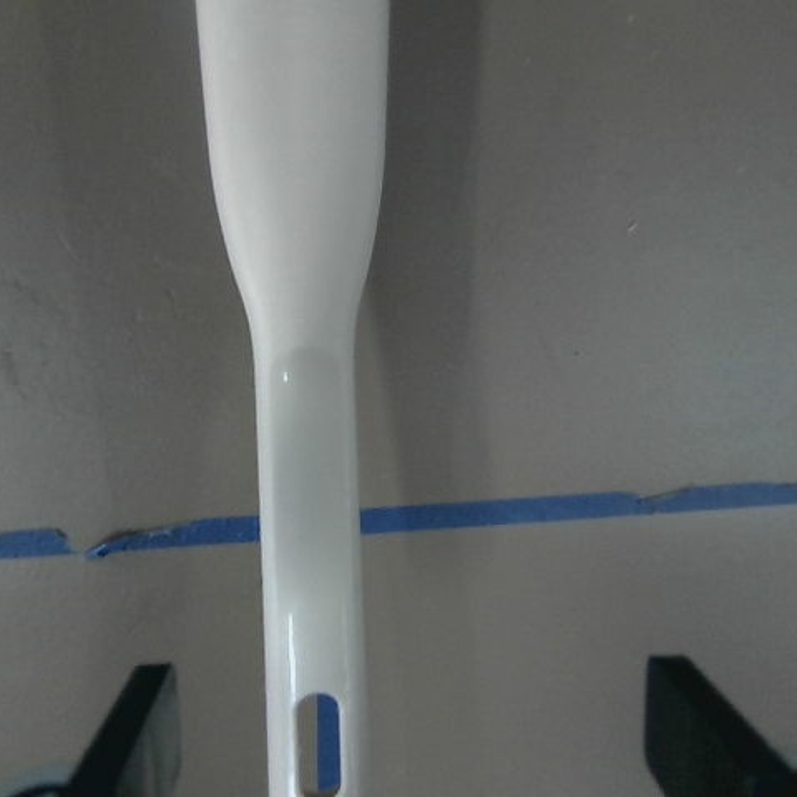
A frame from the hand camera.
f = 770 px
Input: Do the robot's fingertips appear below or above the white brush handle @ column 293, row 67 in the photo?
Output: below
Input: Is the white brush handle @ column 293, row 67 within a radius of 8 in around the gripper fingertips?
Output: yes
